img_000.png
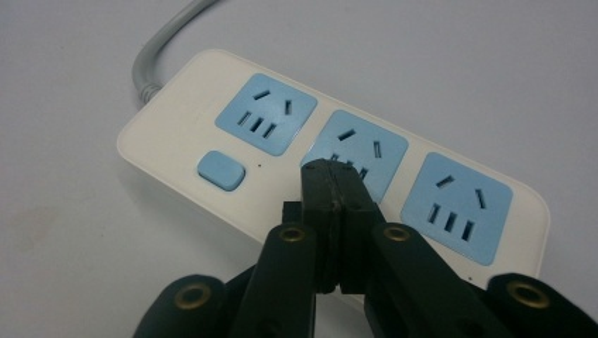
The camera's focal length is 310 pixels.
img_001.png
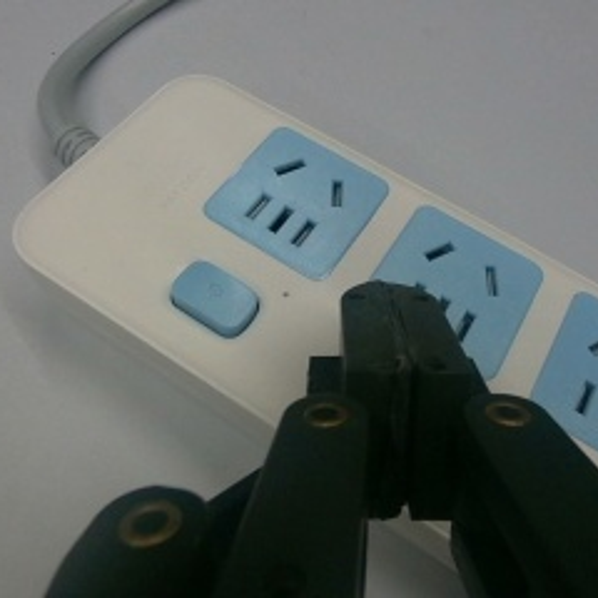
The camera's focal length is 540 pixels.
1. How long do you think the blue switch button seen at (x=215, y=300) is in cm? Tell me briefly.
Estimated 1.8 cm.
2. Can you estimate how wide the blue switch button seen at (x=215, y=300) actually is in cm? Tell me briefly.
1.2 cm
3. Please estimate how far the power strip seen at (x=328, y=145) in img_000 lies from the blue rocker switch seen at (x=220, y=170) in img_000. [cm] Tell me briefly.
4.4 cm or so.
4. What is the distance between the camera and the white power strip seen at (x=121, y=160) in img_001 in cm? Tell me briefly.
13.0 cm or so.
